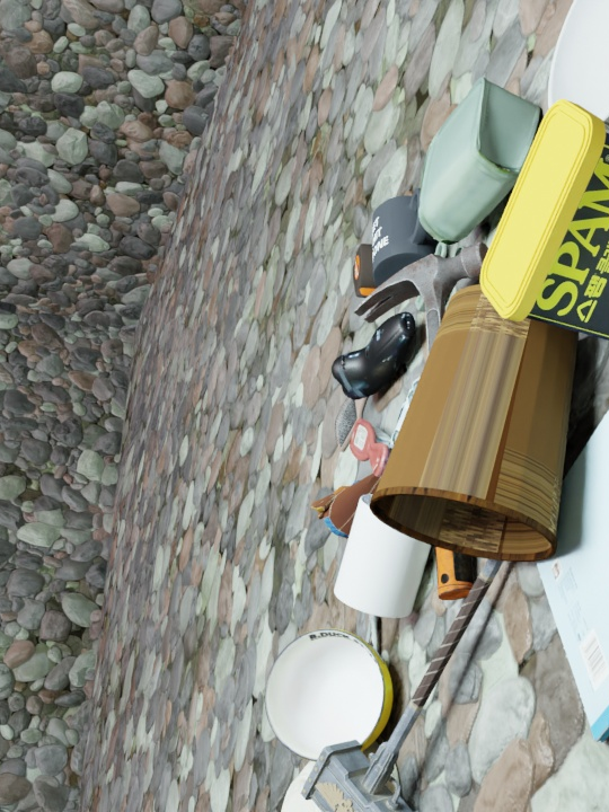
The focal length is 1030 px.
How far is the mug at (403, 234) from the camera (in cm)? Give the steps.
Opposite edges: (381, 203), (408, 265)
Real span ≈ 6.8 cm
Span in pixels = sqrt((408 - 381)^2 + (265 - 203)^2) = 68 px
Depth = focal length * real span / span in pixels = 1030 * 6.8 / 68 = 103.0 cm
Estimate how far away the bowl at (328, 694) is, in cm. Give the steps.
Opposite edges: (314, 631), (314, 760)
Real span ≈ 11.9 cm
Span in pixels = 760 - 631 = 129 px
Depth = focal length * real span / span in pixels = 1030 * 11.9 / 129 = 95.0 cm
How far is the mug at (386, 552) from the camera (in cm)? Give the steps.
Opposite edges: (370, 496), (339, 600)
Real span ≈ 10.0 cm
Span in pixels = sqrt((370 - 339)^2 + (600 - 496)^2) = 109 px
Depth = focal length * real span / span in pixels = 1030 * 10.0 / 109 = 94.5 cm
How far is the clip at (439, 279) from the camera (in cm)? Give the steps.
Opposite edges: (433, 253), (433, 319)
Real span ≈ 6.6 cm
Span in pixels = 319 - 253 = 66 px
Depth = focal length * real span / span in pixels = 1030 * 6.6 / 66 = 103.0 cm
